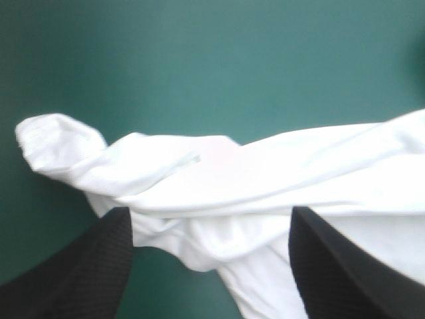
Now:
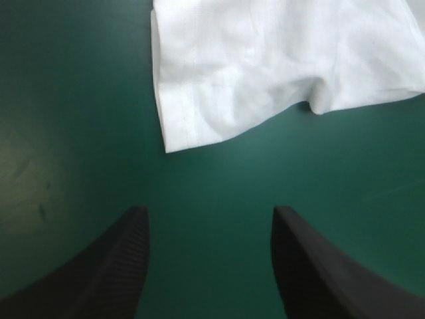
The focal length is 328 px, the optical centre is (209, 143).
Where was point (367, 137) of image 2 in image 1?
out of view
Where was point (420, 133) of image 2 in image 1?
out of view
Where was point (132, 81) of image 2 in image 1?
out of view
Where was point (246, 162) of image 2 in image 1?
out of view
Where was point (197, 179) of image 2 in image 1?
out of view
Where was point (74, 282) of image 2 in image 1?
on the gripper
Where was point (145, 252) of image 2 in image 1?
on the gripper
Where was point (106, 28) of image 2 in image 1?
out of view
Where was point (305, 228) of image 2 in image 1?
on the gripper
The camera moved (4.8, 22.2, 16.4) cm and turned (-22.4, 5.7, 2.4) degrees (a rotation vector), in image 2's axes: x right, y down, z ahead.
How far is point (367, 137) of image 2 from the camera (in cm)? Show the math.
In image 1: out of view, so can't triangulate
Estimated depth ≈ 22.9 cm
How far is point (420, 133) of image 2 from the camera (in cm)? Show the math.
In image 1: out of view, so can't triangulate
Estimated depth ≈ 23.7 cm
